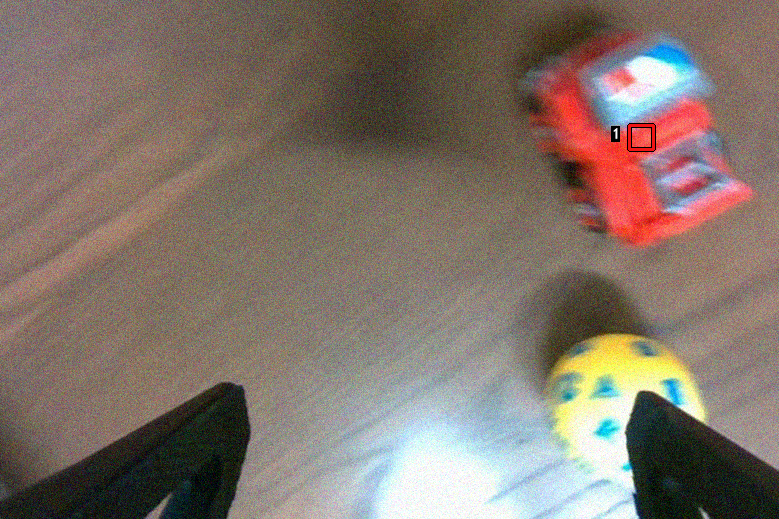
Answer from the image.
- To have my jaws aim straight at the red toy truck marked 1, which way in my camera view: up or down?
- Up.
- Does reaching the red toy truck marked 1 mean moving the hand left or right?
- Right.
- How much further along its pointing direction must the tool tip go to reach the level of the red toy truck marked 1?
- 12.3 centimetres.
